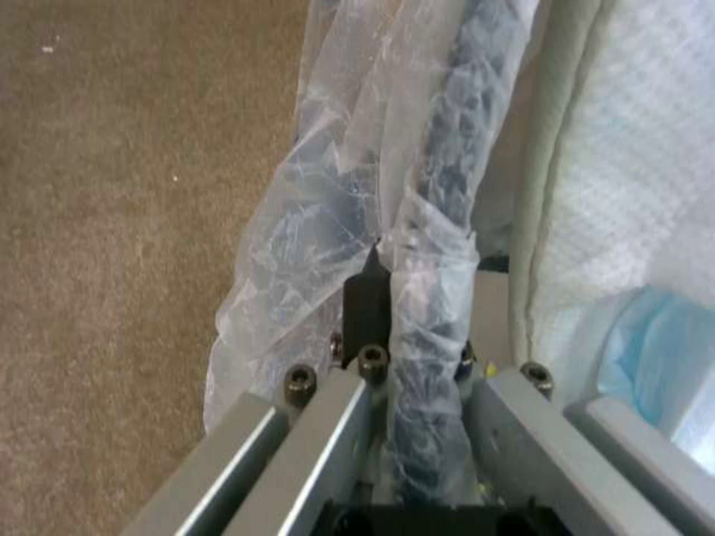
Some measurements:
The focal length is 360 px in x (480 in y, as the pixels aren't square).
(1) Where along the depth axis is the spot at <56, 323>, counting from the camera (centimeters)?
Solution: 34.4 cm
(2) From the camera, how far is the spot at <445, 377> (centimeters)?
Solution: 8.8 cm
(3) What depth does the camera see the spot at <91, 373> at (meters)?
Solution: 0.333 m
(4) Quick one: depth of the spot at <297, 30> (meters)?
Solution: 0.561 m
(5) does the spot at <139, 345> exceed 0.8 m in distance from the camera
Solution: no
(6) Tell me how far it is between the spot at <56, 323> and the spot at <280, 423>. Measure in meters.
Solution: 0.376 m
